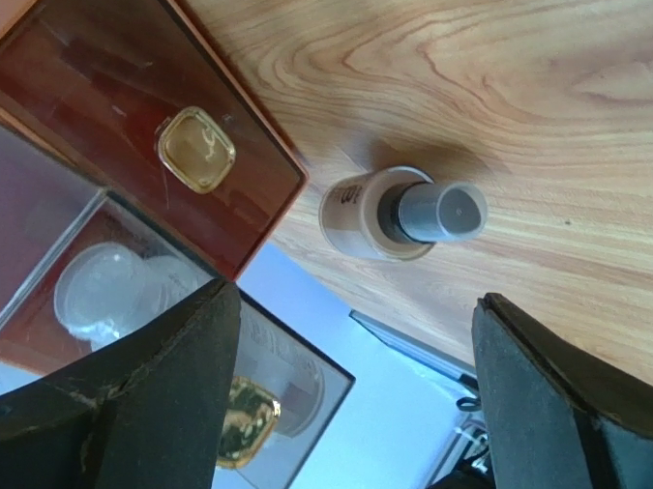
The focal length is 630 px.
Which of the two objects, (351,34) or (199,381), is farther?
(351,34)

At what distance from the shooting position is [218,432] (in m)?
0.128

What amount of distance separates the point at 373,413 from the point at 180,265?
761 mm

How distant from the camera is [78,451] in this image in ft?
0.221

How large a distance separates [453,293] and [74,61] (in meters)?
0.256

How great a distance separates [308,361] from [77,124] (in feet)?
0.400

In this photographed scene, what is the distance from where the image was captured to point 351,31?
17.9cm

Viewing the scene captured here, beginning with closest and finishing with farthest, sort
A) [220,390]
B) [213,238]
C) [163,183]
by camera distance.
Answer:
[220,390] → [163,183] → [213,238]

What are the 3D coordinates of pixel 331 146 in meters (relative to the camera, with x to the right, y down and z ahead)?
(0.003, -0.045, 0.282)

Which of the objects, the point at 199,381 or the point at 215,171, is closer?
the point at 199,381

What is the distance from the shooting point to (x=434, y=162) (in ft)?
0.741

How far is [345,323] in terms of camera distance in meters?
0.847

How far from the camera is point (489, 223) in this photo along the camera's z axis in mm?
244

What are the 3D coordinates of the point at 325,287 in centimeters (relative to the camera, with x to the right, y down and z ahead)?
(0.0, 5.5, 81.6)

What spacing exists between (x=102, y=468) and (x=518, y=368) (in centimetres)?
6.3

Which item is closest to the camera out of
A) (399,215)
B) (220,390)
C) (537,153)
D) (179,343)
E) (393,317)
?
(179,343)

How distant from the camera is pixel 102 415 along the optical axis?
7.4cm

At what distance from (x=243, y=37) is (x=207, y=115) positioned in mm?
41

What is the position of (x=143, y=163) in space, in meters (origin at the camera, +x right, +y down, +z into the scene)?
(-0.073, -0.033, 0.252)

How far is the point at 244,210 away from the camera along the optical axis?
0.974 feet

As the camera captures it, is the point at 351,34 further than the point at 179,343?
Yes

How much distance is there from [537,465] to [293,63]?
0.173m

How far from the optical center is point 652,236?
0.175 meters
